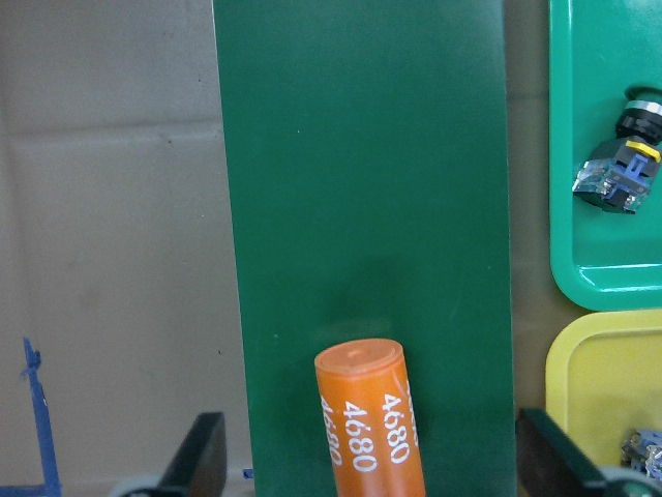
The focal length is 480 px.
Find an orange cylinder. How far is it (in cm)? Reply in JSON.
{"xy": [362, 373], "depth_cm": 21.2}
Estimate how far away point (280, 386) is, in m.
0.262
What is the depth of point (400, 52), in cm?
24.4
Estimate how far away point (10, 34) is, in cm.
30.9
